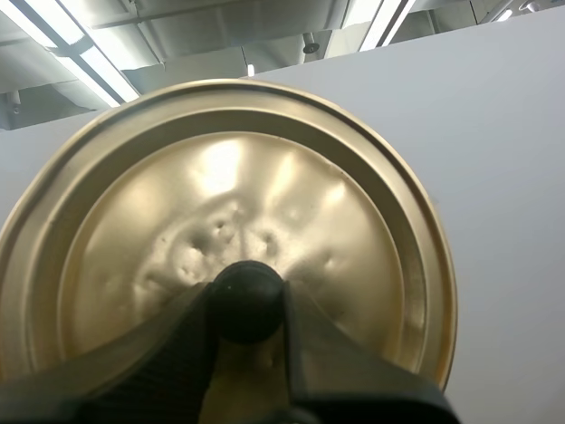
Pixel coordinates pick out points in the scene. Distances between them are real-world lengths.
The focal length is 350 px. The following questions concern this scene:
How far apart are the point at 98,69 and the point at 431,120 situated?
2515mm

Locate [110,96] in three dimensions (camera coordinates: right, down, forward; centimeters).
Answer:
(-125.3, -84.5, 256.7)

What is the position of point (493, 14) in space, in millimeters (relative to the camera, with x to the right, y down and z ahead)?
(1620, -1518, 2633)

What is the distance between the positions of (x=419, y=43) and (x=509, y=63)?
0.368 feet

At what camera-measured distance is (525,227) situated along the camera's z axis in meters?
0.408

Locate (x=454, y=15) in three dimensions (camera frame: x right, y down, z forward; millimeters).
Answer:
(1412, -1615, 2833)

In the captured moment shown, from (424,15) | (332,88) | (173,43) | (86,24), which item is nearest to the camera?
(332,88)

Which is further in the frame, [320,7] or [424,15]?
[424,15]

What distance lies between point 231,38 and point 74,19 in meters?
0.991

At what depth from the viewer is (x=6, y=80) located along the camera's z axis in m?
2.382

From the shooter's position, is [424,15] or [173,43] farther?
[424,15]

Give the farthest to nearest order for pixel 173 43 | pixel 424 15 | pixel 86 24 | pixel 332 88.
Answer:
1. pixel 424 15
2. pixel 173 43
3. pixel 86 24
4. pixel 332 88

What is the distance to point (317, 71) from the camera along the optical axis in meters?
0.399

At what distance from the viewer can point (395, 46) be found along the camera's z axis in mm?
407

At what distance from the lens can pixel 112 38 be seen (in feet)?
7.628

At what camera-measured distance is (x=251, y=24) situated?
2.371 meters

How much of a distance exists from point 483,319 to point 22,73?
2.943 meters

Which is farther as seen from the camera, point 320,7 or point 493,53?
point 320,7

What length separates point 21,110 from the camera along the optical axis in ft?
8.907

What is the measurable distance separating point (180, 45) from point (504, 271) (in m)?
2.667

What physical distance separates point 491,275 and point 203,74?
2727 millimetres

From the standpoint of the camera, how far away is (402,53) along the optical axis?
405 millimetres

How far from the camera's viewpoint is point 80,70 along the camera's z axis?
7.288 feet
